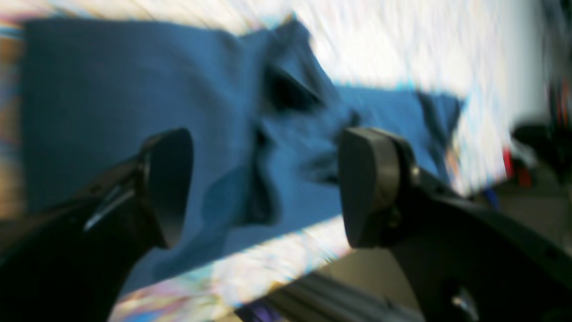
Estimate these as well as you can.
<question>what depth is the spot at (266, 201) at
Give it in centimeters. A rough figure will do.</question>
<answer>23</answer>
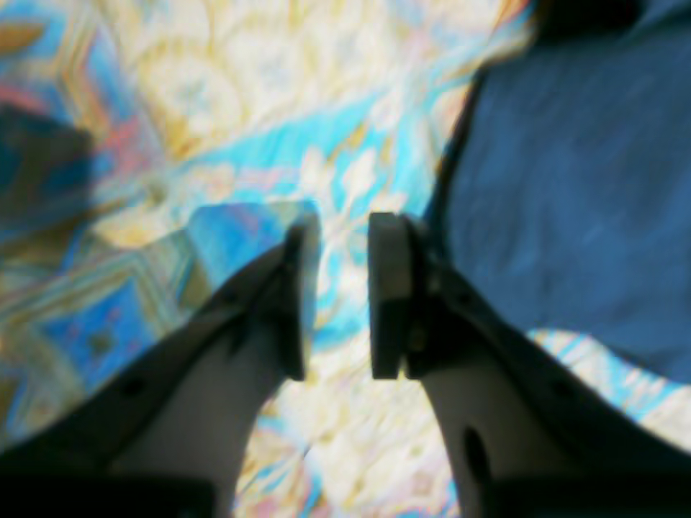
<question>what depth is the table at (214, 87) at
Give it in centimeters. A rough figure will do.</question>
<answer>13</answer>
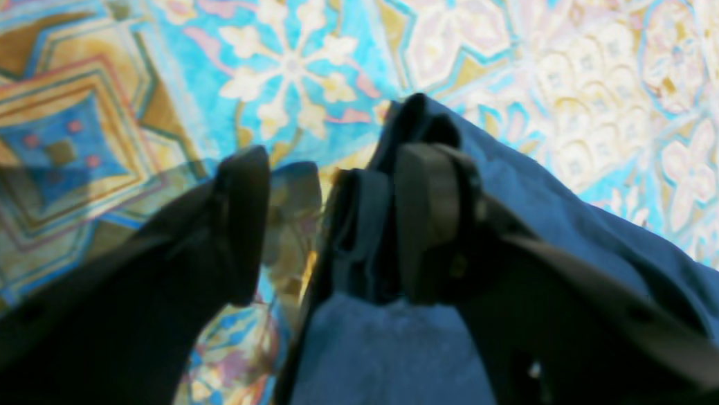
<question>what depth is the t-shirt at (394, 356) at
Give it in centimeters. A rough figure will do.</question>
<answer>18</answer>
